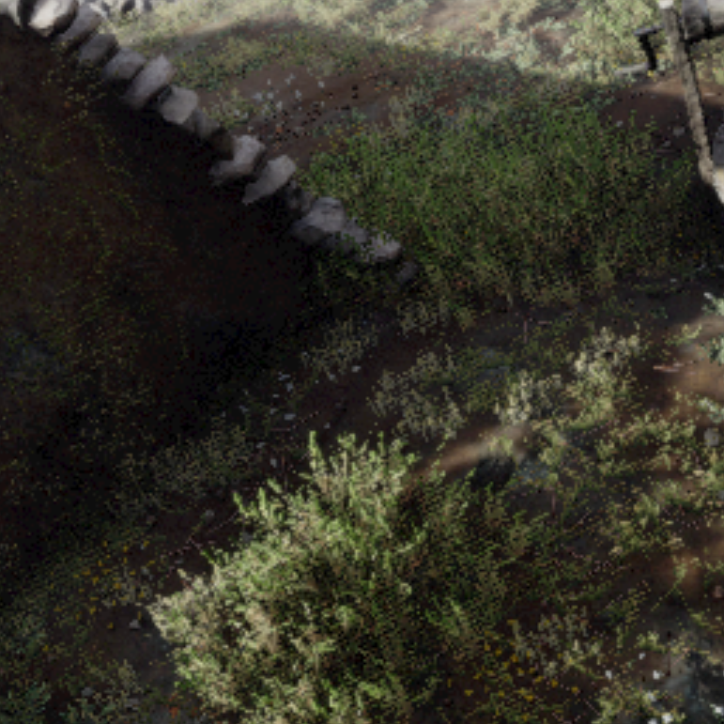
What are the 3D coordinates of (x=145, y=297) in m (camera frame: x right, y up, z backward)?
(-1.48, 0.44, -6.02)

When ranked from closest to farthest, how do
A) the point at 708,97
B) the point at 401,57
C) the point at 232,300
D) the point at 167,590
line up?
the point at 167,590
the point at 232,300
the point at 708,97
the point at 401,57

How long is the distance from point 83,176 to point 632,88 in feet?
16.3

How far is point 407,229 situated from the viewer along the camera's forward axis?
6777 mm

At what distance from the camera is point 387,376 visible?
6.05m

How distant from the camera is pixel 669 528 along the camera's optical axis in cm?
475

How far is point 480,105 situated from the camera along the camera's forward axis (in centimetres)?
874

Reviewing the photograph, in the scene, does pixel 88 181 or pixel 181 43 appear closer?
pixel 88 181

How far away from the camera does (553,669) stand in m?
4.35

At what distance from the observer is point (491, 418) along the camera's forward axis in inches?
222

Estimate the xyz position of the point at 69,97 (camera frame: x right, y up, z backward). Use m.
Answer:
(-1.88, 1.69, -5.67)

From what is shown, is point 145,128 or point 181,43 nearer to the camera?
point 145,128

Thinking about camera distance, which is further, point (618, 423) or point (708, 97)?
point (708, 97)

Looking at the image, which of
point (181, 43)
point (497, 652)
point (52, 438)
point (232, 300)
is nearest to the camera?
point (497, 652)

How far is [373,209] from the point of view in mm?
7226

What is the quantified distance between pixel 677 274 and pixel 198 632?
385 centimetres

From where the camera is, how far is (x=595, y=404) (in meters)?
5.37

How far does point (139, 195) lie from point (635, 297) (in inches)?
133

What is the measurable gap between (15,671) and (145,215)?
2.95 m

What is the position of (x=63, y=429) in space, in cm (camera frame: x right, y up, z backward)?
(-196, -44, -578)

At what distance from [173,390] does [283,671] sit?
2.31 m

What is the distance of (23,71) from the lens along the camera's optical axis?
5586 millimetres

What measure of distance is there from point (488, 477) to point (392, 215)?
7.76 feet
